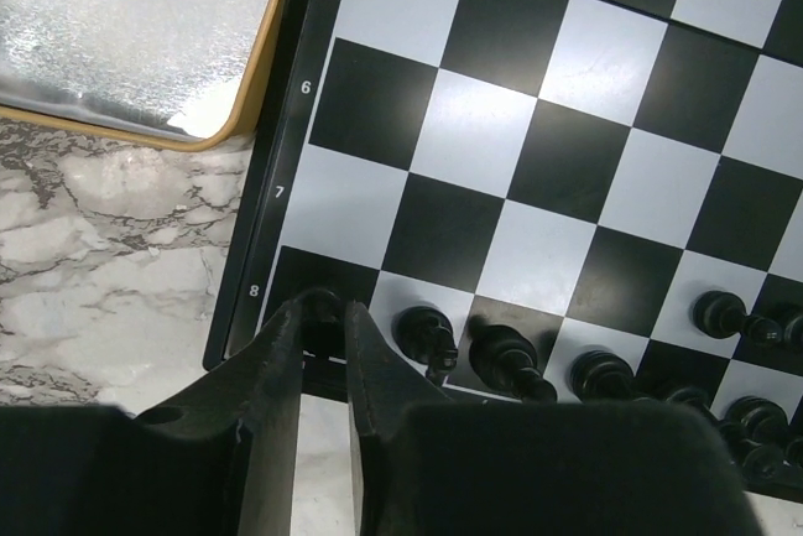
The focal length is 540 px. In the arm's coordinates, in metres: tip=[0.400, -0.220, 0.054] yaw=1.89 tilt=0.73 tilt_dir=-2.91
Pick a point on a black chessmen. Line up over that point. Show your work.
Black chessmen: at (423, 334)
Where the gripper would land: (321, 297)
Offset right in the image ≈ 0.030 m
Offset up in the image ≈ -0.010 m
Image right, in the arm's axes = (cos(yaw), sin(yaw)) = (cos(1.89), sin(1.89)) = (-0.314, 0.949)
Image up, in the arm's axes = (-sin(yaw), cos(yaw)) = (-0.949, -0.314)
Move = offset right × image right + offset up × image up = 0.030 × (-0.314, 0.949) + (-0.010) × (-0.949, -0.314) = (0.000, 0.032) m
Goal = tip + move = (0.400, -0.220) + (0.000, 0.032) = (0.400, -0.188) m
Distance to move = √(0.000² + 0.032²) = 0.032 m
Already lined up (within 0.02 m)? 0.032 ≥ 0.02, so no
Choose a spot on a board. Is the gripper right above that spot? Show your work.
Board: at (566, 152)
Where the gripper would land: (321, 297)
Offset right in the image ≈ 0.076 m
Offset up in the image ≈ 0.044 m
Image right, in the arm's axes = (cos(yaw), sin(yaw)) = (cos(1.89), sin(1.89)) = (-0.314, 0.949)
Image up, in the arm's axes = (-sin(yaw), cos(yaw)) = (-0.949, -0.314)
Move = offset right × image right + offset up × image up = 0.076 × (-0.314, 0.949) + 0.044 × (-0.949, -0.314) = (-0.066, 0.058) m
Goal = tip + move = (0.400, -0.220) + (-0.066, 0.058) = (0.334, -0.162) m
Distance to move = √((-0.066)² + 0.058²) = 0.088 m
Lined up (within 0.02 m)? 0.088 ≥ 0.02, so no
